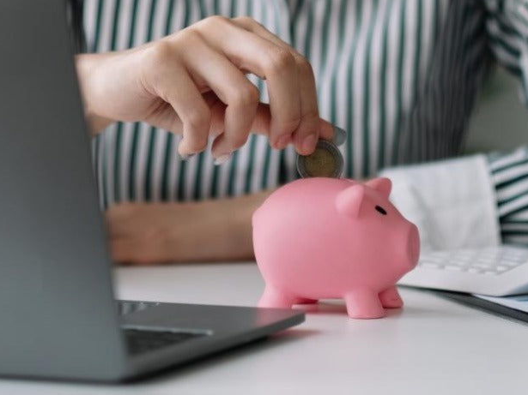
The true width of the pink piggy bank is 7.1 cm.
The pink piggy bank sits 90.1 cm from the camera.
